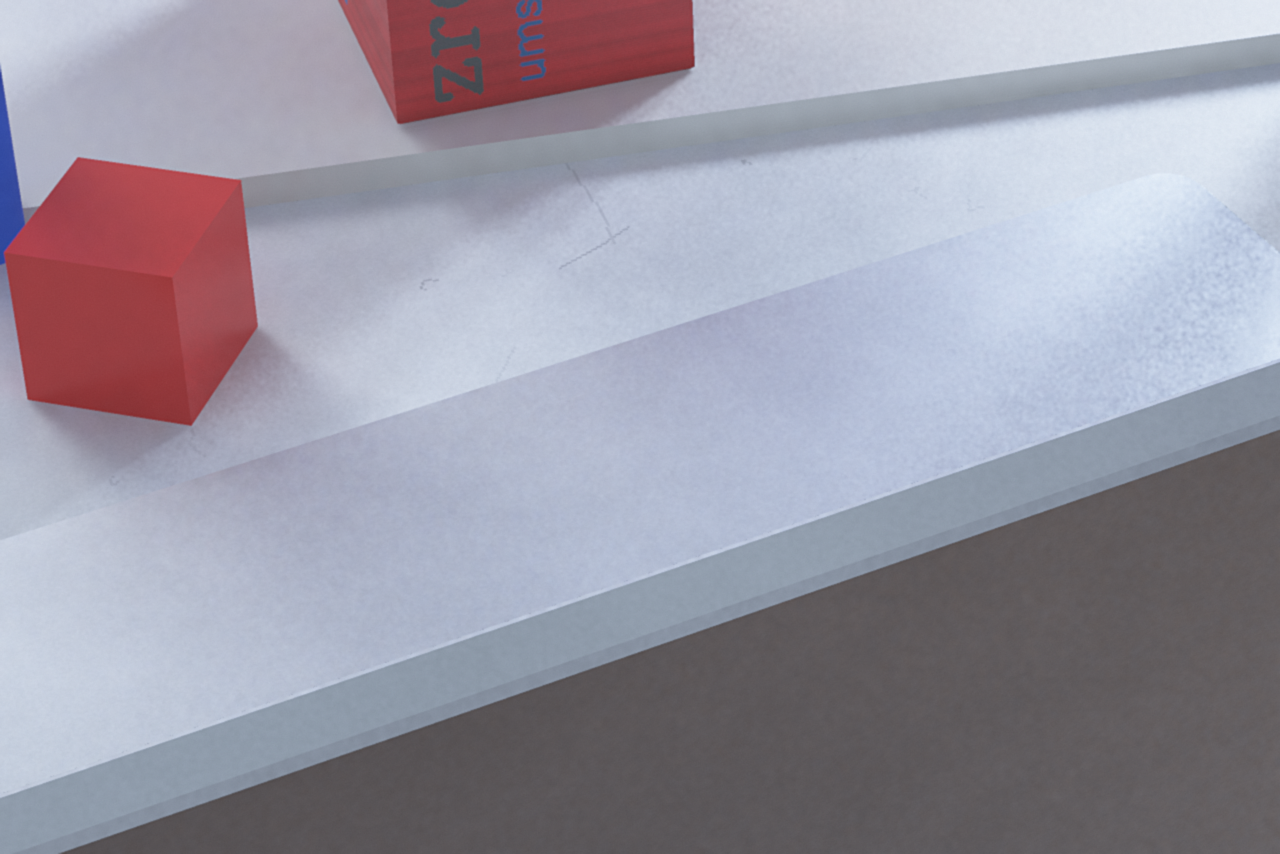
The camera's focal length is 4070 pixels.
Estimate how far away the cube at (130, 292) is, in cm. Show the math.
Real span ≈ 4.9 cm
Edge pixels: (113, 413), (148, 167)
Span in the image = √((148 − 113)² + (413 − 167)²) = 248 px
Depth = focal length × real span / span in the image = 4070 × 4.9 / 248 = 80.4 cm
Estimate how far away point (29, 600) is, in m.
0.73
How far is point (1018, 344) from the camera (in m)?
0.78
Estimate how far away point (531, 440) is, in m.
0.76
